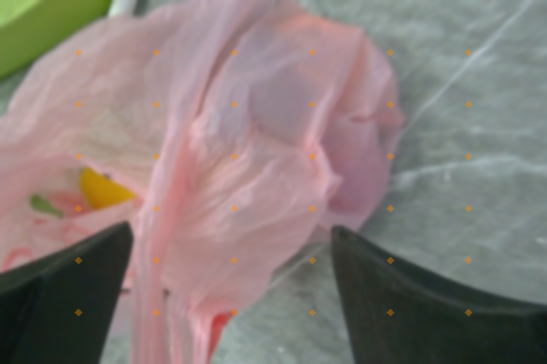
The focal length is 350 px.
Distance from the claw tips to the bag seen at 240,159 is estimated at 7 cm.
